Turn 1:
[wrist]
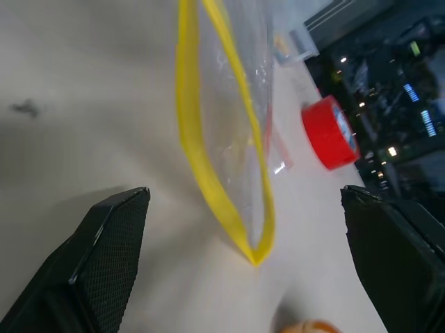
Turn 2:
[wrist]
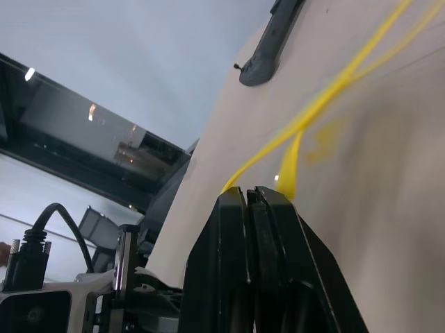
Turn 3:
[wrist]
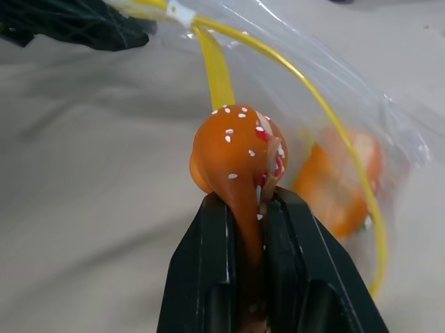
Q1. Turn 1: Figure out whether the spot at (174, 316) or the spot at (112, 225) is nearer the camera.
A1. the spot at (112, 225)

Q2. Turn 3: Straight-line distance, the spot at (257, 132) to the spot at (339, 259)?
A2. 1.5 inches

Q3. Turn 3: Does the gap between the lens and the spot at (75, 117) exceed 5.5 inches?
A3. yep

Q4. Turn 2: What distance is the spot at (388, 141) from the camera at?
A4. 7.2 inches

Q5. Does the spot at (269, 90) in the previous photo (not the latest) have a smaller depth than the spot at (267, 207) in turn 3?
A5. nope

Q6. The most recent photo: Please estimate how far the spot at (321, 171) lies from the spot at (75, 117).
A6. 7.1 inches

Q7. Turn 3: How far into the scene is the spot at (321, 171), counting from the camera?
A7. 6.9 inches

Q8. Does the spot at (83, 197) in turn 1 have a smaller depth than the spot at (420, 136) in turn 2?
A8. yep

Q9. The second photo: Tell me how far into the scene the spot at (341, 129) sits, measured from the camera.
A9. 8.9 inches

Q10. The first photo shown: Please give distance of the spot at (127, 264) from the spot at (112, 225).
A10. 0.6 inches

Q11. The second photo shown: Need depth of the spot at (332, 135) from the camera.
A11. 9.1 inches

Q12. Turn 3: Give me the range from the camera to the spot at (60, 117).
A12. 8.0 inches

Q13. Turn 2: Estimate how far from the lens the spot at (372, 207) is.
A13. 6.7 inches

